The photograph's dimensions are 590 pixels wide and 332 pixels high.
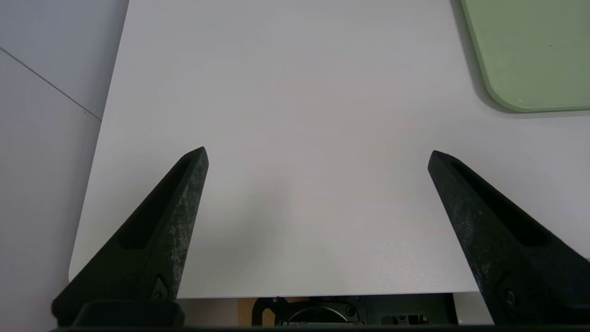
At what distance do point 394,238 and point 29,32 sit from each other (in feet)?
1.22

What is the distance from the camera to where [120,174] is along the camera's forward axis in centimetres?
30.4

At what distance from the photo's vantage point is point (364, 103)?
1.042 feet

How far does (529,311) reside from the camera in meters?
0.07

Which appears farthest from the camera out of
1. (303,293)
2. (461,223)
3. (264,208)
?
(264,208)

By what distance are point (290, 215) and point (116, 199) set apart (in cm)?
17.5

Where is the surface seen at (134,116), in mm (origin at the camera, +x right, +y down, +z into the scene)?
(-177, -57, 328)

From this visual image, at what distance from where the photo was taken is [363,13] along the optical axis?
14.21 inches

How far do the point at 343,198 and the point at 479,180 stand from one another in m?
0.19

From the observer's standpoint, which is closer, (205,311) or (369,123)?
(205,311)

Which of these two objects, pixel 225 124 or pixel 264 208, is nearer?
pixel 264 208

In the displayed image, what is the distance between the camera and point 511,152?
29.0 cm

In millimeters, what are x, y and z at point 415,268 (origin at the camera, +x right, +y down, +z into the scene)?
(106, 87, 258)

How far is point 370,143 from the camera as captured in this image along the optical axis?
0.988 feet

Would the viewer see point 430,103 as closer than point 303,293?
No

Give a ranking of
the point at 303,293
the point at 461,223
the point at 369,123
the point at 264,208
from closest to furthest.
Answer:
the point at 461,223
the point at 303,293
the point at 264,208
the point at 369,123

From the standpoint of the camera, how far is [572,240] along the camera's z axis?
0.26 meters

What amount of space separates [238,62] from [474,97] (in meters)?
0.26

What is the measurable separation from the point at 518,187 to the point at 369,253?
15.6cm

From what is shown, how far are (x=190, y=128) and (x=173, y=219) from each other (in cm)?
25.2

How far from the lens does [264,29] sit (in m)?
0.36

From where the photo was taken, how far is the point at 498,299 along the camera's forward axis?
8.1 centimetres

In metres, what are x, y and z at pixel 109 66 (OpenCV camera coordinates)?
(-0.231, -0.127, 0.366)
